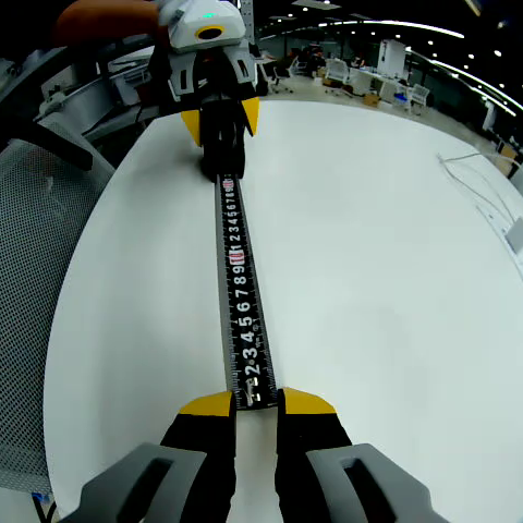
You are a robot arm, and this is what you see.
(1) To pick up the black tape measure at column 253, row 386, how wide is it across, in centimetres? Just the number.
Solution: 2.5
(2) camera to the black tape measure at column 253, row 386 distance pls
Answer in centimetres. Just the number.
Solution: 11.6
